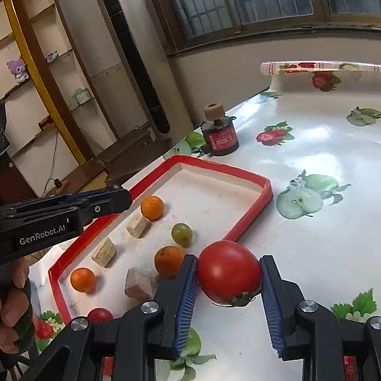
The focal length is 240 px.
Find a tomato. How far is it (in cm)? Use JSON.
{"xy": [229, 270], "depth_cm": 10.5}
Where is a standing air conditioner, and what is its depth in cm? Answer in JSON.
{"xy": [135, 49], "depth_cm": 147.7}
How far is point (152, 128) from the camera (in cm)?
202.6
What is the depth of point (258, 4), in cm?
125.1
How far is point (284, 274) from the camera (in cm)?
22.7
